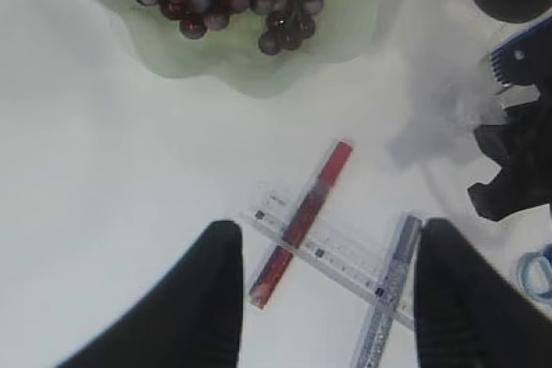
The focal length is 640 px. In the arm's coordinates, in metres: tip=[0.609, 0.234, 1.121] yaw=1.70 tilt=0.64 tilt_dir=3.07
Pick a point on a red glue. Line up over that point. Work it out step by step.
Red glue: pixel (304, 220)
Spot straight below the gripper: (248, 265)
Gap right in the image ≈ 0.037 m
Gap up in the image ≈ 0.031 m
Image right, in the arm's axes = (cos(yaw), sin(yaw)) = (cos(1.70), sin(1.70)) = (-0.129, 0.992)
Image up, in the arm's axes = (-sin(yaw), cos(yaw)) = (-0.992, -0.129)
Move = gap right × image right + gap up × image up = 0.037 × (-0.129, 0.992) + 0.031 × (-0.992, -0.129) = (-0.036, 0.033) m
Goal = tip + move = (0.609, 0.234) + (-0.036, 0.033) = (0.573, 0.267) m
Distance to move = √((-0.036)² + 0.033²) = 0.049 m
Lined up to begin with (within 0.02 m)? 0.049 ≥ 0.02, so no
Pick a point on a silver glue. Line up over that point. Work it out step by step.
Silver glue: pixel (379, 318)
Spot straight below the gripper: (248, 265)
Gap right in the image ≈ 0.092 m
Gap up in the image ≈ -0.035 m
Image right, in the arm's axes = (cos(yaw), sin(yaw)) = (cos(1.70), sin(1.70)) = (-0.129, 0.992)
Image up, in the arm's axes = (-sin(yaw), cos(yaw)) = (-0.992, -0.129)
Move = gap right × image right + gap up × image up = 0.092 × (-0.129, 0.992) + (-0.035) × (-0.992, -0.129) = (0.023, 0.096) m
Goal = tip + move = (0.609, 0.234) + (0.023, 0.096) = (0.632, 0.330) m
Distance to move = √(0.023² + 0.096²) = 0.099 m
Lined up to begin with (within 0.02 m)? 0.099 ≥ 0.02, so no
